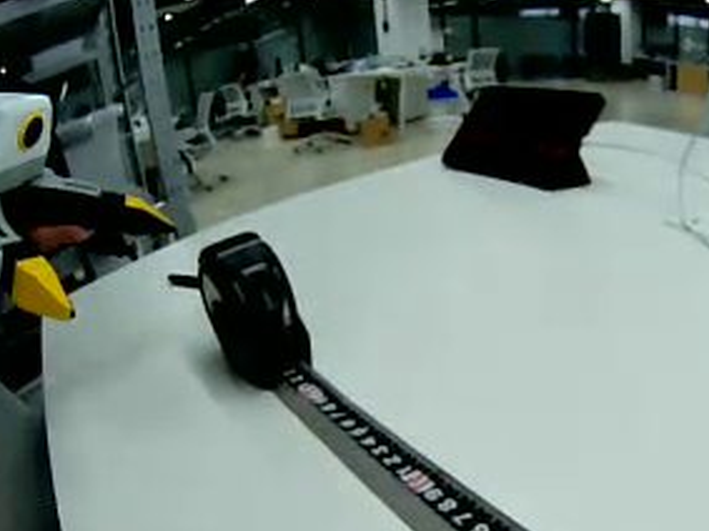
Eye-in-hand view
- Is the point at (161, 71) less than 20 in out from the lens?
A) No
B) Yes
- A) No
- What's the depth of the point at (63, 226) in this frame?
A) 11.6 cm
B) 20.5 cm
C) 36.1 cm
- C) 36.1 cm
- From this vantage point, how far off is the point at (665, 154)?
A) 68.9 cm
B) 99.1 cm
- A) 68.9 cm
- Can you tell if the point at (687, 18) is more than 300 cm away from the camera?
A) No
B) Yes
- B) Yes
